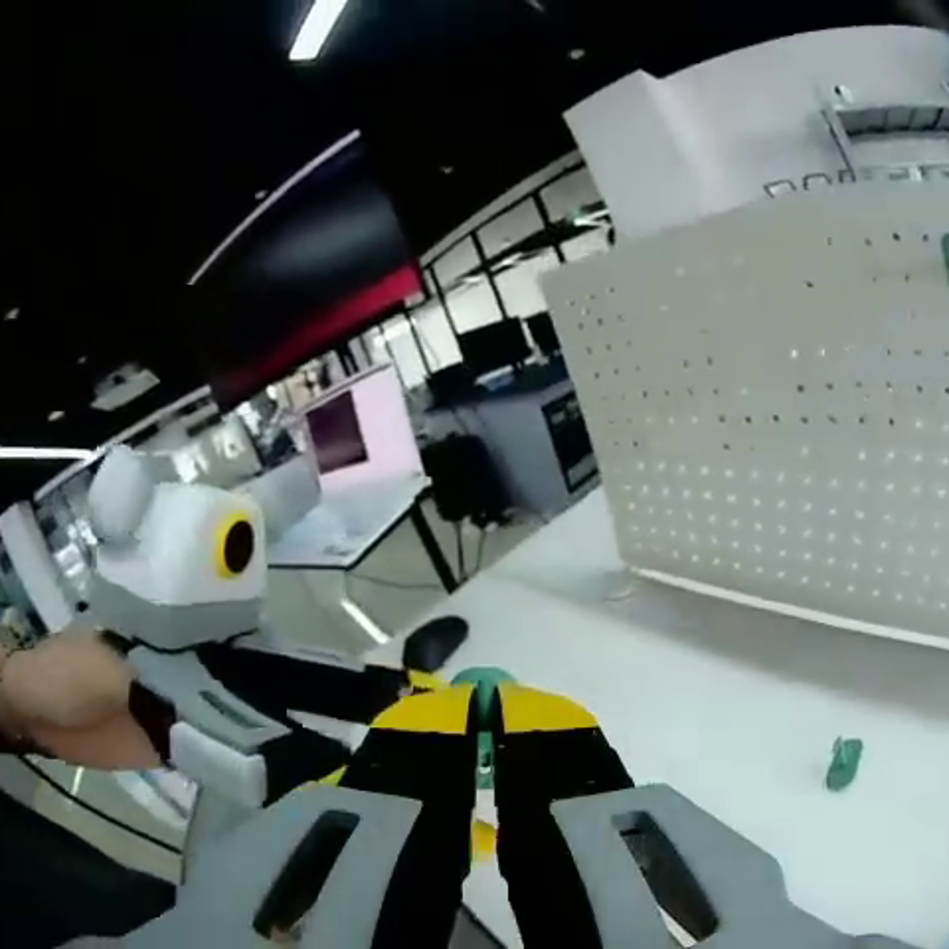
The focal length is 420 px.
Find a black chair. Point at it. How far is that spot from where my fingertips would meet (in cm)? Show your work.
Where the fingertips would meet: pixel (518, 660), depth ≈ 12.8 cm
Black chair: pixel (461, 475), depth ≈ 281.2 cm
Ahead = object depth − fingertip depth = 281.2 − 12.8 = 268.4 cm
Right of the fingertips ≈ -16.1 cm
Down from the fingertips ≈ -15.1 cm
Total distance = √(ahead² + right² + down²) = √(268.4² + (-16.1)² + (-15.1)²) = 269.3 cm
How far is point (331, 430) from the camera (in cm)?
89.1
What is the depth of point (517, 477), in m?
2.776
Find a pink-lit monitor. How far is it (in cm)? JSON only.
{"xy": [362, 439], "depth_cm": 84.5}
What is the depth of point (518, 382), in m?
2.800
